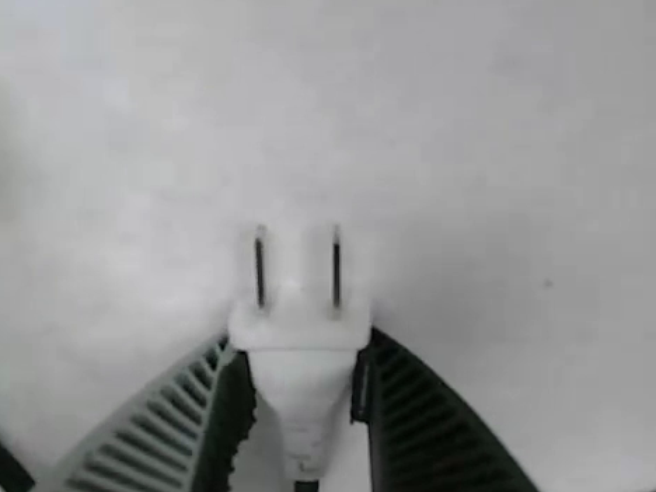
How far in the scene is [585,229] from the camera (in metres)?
0.117

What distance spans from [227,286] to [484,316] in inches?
1.97

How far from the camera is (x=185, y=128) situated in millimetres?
104

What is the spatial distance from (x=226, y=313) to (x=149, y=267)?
17mm

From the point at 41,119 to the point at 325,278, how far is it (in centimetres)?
5.6

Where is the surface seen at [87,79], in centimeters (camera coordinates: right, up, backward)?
(-3.8, 2.7, -9.9)

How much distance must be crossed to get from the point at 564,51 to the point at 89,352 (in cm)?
10.2

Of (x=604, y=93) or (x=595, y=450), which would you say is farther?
(x=595, y=450)

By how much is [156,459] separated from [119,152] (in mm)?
50

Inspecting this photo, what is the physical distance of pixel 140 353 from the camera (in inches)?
4.93

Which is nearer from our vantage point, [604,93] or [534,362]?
[604,93]

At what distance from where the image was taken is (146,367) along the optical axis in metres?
0.127

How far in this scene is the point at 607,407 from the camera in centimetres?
13.8

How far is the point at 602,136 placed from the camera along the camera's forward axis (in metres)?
0.108

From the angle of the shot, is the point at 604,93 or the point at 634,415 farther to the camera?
the point at 634,415

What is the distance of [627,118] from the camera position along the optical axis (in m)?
0.108

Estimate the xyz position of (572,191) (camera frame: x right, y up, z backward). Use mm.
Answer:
(43, 10, -113)

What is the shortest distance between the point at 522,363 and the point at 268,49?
80mm

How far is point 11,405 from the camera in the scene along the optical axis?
0.129 metres

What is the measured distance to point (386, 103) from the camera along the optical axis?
0.103 meters

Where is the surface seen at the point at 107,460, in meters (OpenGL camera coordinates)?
(-0.031, -0.030, -0.090)
